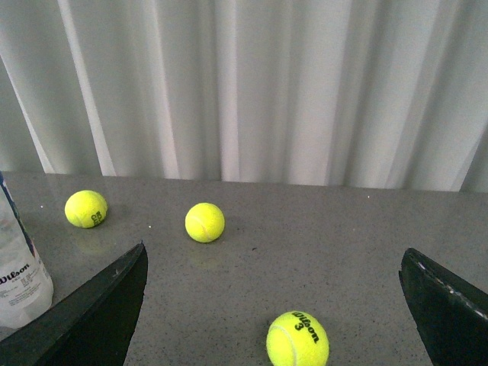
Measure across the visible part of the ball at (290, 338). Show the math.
True span ≈ 6.4 cm
Edge pixels: (267, 338), (327, 338)
Span in the image = 327 - 267 = 60 px
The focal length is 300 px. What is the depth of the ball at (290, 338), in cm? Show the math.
Depth = focal length × true span / span in the image = 300 × 6.4 / 60 = 32.0 cm
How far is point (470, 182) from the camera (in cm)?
70.6
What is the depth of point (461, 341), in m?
0.074
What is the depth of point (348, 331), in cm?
38.3
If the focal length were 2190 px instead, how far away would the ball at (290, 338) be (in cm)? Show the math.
Depth = focal length × true span / span in the image = 2190 × 6.4 / 60 = 233.6 cm
